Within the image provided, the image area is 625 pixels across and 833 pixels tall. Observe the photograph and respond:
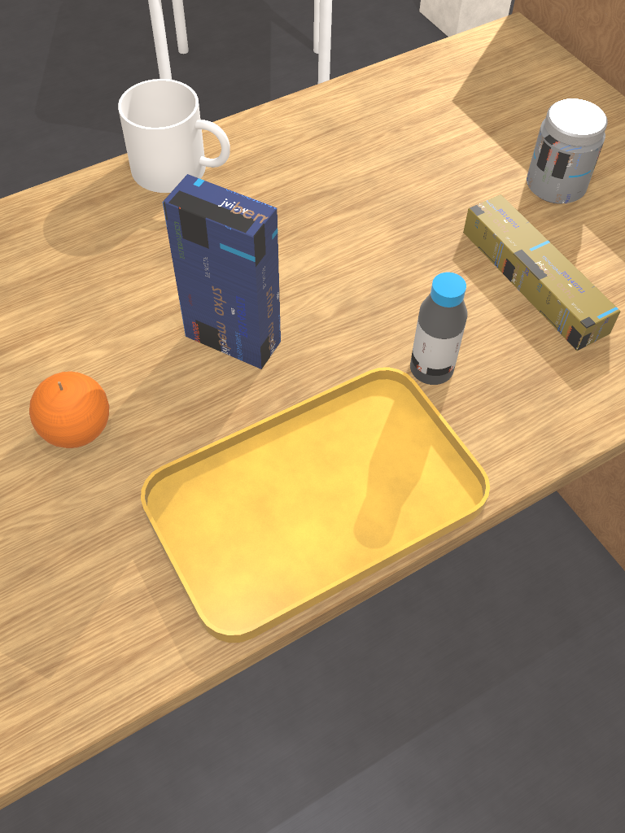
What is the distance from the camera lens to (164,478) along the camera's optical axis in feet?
2.602

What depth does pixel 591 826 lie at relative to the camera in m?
1.361

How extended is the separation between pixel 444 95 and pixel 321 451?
556 millimetres

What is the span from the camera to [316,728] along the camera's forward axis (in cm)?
143.7

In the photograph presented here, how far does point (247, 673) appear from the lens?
1486mm

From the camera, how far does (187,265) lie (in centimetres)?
79.1

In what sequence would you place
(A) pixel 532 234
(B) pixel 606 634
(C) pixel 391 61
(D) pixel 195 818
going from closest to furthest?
(A) pixel 532 234 < (C) pixel 391 61 < (D) pixel 195 818 < (B) pixel 606 634

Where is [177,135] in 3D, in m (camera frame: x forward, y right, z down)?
(0.946, -0.146, -0.305)

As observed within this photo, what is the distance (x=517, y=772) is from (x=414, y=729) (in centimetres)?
17.4

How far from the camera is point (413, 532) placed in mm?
766

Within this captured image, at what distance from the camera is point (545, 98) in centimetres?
111.0

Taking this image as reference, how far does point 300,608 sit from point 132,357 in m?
0.316

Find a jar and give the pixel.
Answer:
[566,150]

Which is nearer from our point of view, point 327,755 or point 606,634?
point 327,755

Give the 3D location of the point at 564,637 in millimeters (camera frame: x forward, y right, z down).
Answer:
(1528, 441, 387)

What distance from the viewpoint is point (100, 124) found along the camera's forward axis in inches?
89.65

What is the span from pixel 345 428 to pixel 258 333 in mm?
121

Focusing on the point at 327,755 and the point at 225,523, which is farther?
the point at 327,755
